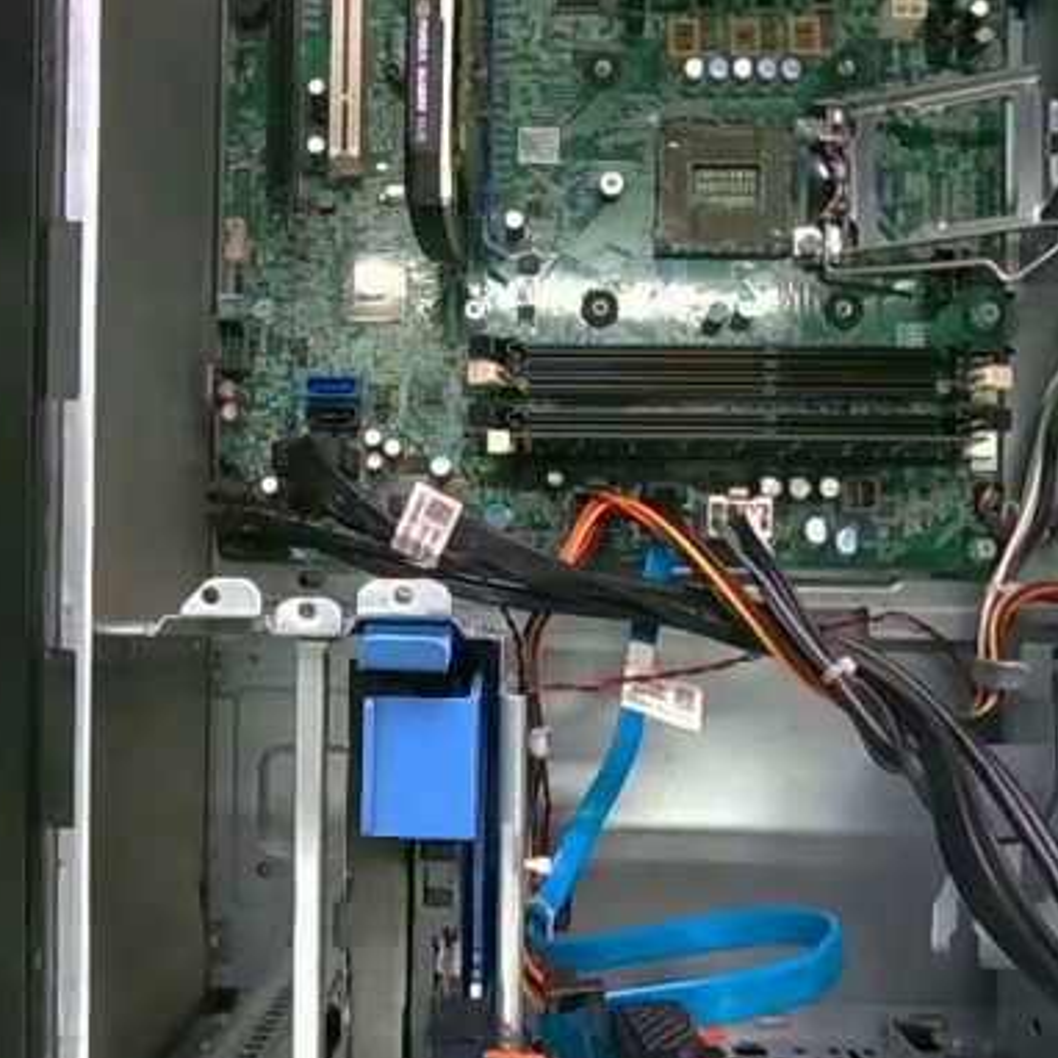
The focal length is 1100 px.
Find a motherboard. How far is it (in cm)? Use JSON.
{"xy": [563, 206], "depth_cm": 34.4}
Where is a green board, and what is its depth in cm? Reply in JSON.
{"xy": [583, 90], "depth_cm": 34.4}
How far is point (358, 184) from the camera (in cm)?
34.6
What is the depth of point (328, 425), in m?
0.339
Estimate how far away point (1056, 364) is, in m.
0.344
